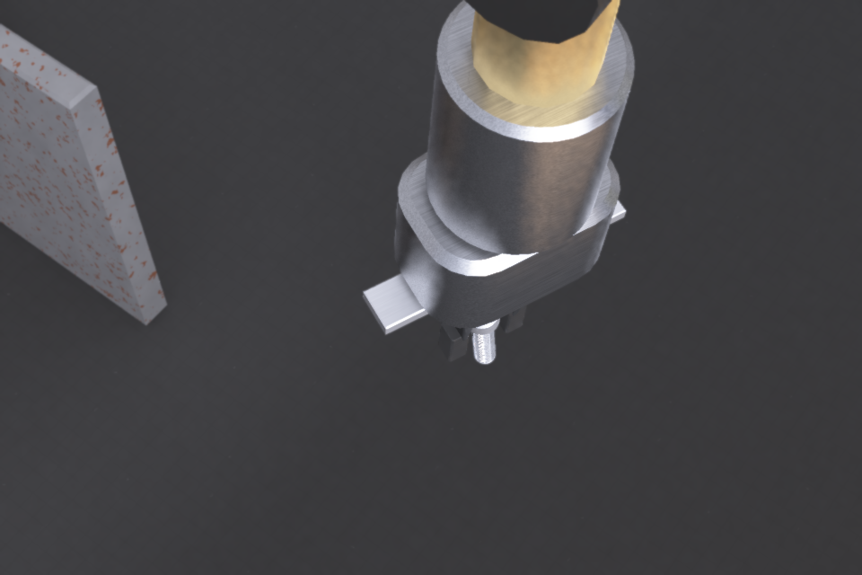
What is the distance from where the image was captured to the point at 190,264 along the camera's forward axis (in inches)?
67.88

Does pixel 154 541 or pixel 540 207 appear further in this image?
pixel 154 541

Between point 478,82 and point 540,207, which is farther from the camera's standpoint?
point 540,207

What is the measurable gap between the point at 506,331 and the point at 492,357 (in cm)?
2.5

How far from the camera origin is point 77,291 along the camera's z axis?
1.706m

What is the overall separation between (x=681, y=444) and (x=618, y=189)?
110.7 cm

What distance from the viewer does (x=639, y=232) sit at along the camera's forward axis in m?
1.740

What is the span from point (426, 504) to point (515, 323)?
3.128 feet

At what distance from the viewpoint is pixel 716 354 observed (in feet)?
5.411

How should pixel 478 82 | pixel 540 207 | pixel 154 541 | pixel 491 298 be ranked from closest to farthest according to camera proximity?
pixel 478 82, pixel 540 207, pixel 491 298, pixel 154 541

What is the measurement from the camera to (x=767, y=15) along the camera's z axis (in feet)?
6.300

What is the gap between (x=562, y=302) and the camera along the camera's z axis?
168.9 cm

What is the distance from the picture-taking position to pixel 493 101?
1.437 ft

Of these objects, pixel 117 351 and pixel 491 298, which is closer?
pixel 491 298

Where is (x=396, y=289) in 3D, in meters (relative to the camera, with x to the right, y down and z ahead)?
(-0.013, 0.001, 0.553)

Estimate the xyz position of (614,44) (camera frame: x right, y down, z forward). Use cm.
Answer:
(5.7, -7.5, 45.0)

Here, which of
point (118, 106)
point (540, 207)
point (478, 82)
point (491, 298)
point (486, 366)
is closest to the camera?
point (478, 82)

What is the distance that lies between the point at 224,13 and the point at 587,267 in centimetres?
147.0

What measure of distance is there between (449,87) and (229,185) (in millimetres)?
1368

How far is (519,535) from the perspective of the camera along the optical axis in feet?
5.041

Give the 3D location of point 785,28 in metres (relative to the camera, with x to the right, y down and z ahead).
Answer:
(0.466, -0.340, 1.908)

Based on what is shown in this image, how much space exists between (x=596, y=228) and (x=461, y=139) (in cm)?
8.8

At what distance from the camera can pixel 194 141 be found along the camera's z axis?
1.822 meters
